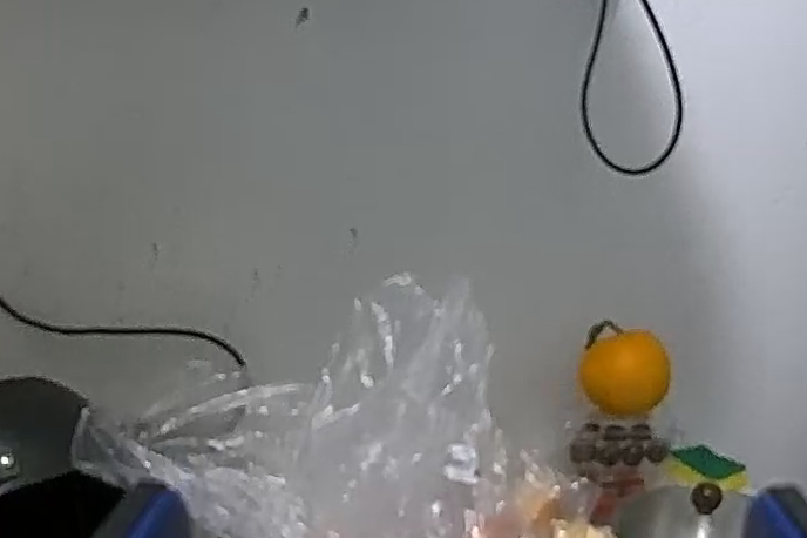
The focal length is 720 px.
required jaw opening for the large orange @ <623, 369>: 0.097 meters.
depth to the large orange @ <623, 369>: 0.710 meters.
